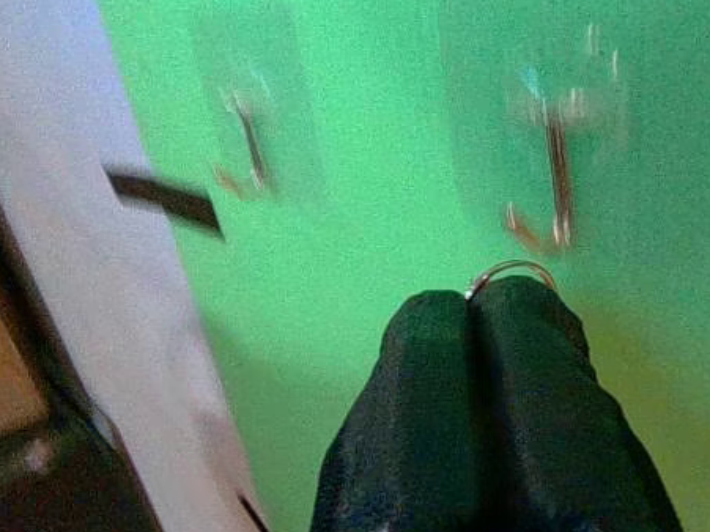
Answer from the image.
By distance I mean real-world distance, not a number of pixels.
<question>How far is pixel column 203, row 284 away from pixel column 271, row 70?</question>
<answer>13.0 centimeters or so.</answer>
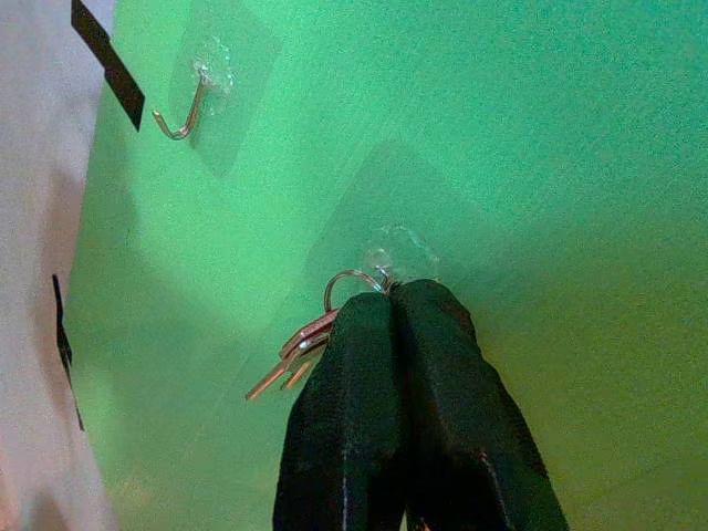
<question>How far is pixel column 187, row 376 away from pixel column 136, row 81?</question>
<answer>13.5 centimeters or so.</answer>
